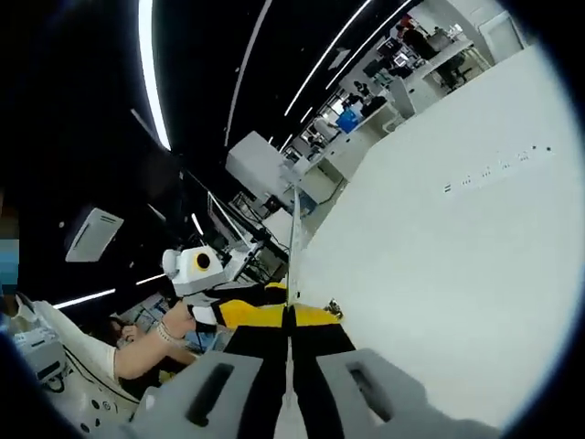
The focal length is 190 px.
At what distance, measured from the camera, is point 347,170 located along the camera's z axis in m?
2.776

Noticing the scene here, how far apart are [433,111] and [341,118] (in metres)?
2.107

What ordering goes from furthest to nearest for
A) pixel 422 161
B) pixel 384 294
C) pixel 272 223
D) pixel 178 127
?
pixel 178 127 → pixel 272 223 → pixel 422 161 → pixel 384 294

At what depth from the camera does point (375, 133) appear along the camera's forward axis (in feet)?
7.432

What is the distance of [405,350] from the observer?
14.4 cm

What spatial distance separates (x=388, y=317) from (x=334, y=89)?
6211mm

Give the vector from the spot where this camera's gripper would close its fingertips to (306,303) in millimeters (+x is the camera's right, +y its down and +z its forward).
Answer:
(25, 124, 261)

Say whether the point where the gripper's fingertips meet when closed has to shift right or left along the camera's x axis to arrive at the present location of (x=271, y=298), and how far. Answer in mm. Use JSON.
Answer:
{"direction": "left", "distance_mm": 34}

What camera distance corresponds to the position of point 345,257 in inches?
15.76

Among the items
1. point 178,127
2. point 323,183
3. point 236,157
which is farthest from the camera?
point 236,157

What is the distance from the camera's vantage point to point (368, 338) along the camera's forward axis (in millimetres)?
199

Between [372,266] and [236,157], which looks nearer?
[372,266]

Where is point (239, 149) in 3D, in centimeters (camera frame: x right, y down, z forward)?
(-126.0, -175.3, 445.5)

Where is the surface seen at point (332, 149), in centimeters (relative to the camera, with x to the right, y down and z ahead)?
(63.1, -105.4, 269.9)

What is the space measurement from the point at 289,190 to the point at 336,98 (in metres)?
3.309

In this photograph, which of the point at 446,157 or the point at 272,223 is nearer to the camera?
the point at 446,157

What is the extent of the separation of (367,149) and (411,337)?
2.521m

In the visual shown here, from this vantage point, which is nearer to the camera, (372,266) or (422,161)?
(372,266)

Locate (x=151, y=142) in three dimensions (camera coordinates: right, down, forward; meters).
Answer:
(-0.437, -0.246, 0.457)

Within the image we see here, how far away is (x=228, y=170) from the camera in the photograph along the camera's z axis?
489.0cm

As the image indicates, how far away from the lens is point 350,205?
1.952 feet

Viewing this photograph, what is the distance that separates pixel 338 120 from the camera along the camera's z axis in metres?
2.374

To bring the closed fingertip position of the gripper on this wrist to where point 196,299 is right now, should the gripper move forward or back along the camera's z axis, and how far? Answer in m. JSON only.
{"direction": "forward", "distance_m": 0.081}

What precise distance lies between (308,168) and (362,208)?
3.076m

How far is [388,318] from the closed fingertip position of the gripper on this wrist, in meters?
0.152

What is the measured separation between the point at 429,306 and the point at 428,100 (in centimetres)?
208.3

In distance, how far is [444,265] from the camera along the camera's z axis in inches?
6.98
